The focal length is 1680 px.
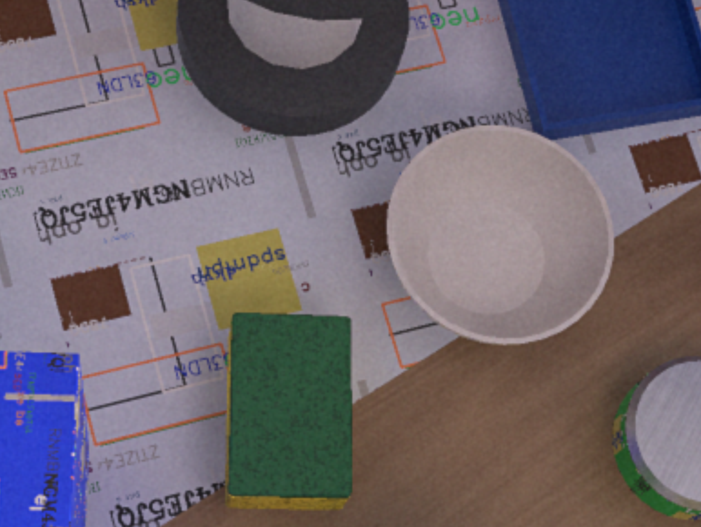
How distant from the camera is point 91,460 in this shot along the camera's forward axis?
2.875 feet

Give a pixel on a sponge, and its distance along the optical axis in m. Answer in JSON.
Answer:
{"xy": [289, 411], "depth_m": 0.858}

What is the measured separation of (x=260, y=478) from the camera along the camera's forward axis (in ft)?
2.77

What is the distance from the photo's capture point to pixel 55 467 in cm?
69.0

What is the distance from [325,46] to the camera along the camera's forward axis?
90.7 cm

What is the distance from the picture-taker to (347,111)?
0.93 m

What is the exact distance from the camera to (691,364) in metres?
0.90
